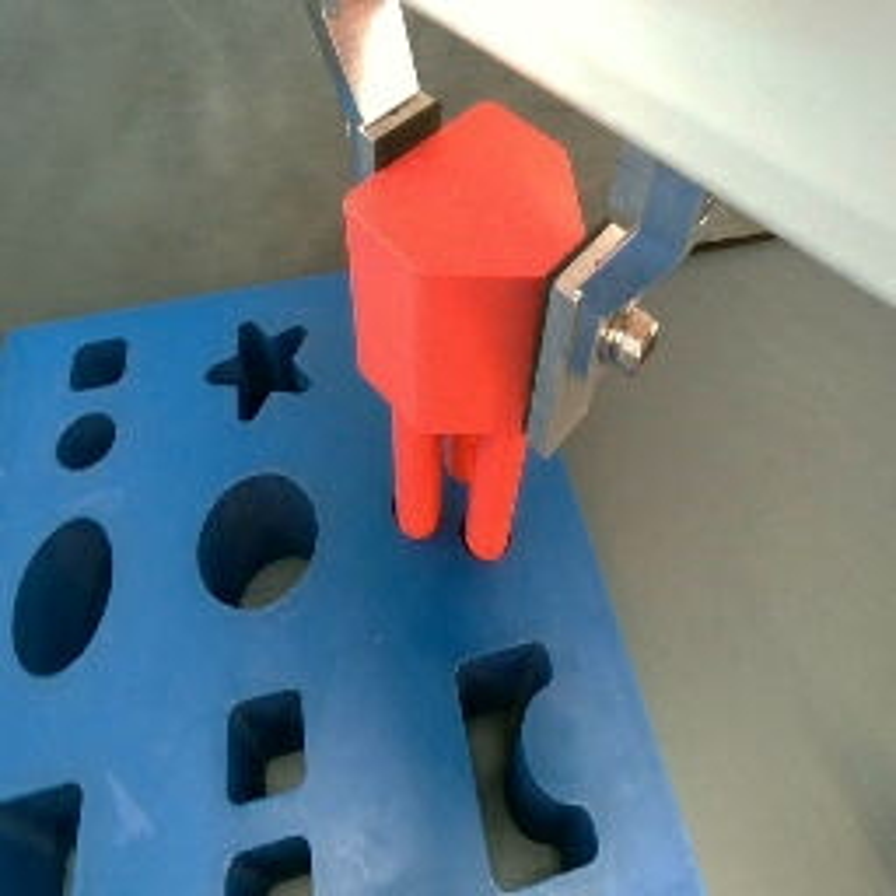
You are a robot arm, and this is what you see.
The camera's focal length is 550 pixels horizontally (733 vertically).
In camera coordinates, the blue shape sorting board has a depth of 17.8 centimeters.
